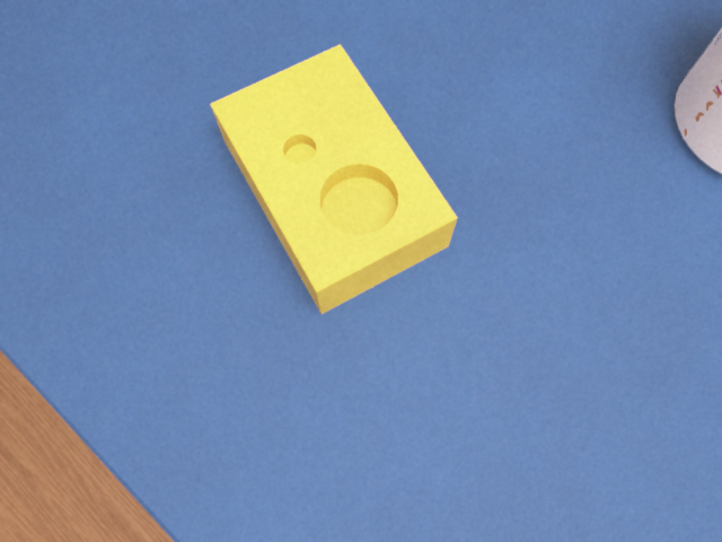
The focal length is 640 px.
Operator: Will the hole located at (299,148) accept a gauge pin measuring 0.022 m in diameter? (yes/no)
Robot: No.
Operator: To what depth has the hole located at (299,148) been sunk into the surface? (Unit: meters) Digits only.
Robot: 0.008
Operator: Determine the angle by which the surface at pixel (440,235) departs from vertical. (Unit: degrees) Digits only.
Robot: 0
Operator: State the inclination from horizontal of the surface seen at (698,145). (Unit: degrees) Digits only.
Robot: 90
